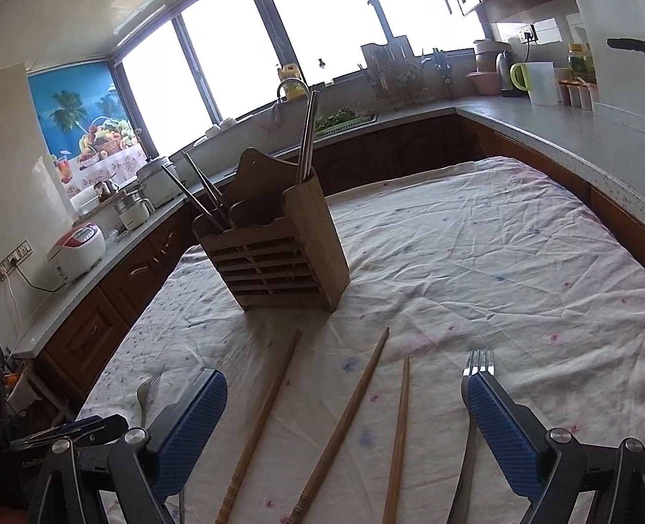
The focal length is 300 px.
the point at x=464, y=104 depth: 1041 mm
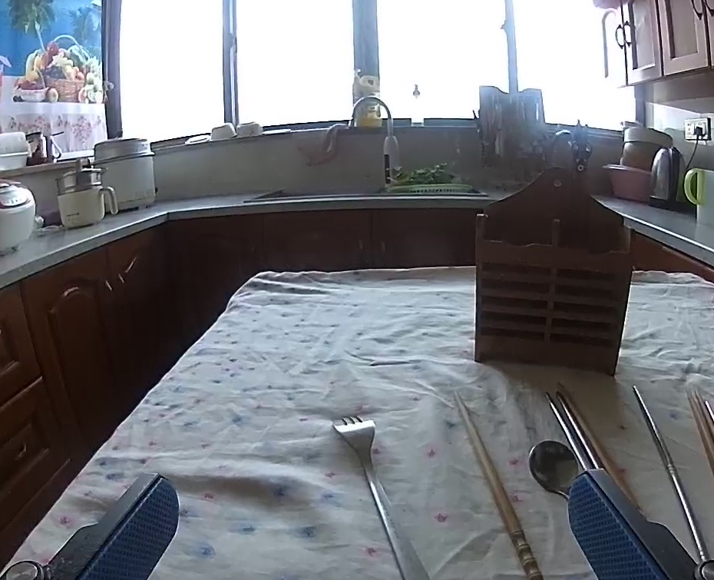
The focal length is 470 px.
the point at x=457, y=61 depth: 1983 mm
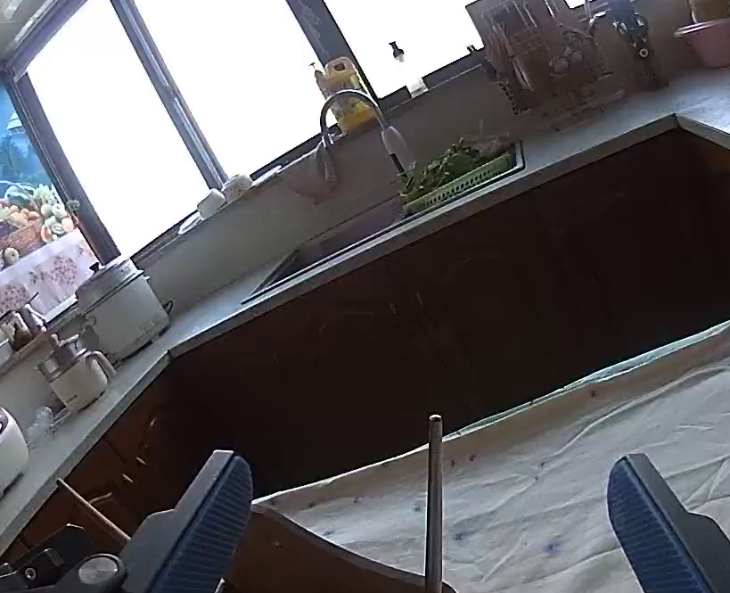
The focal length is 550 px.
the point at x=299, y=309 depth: 1347 mm
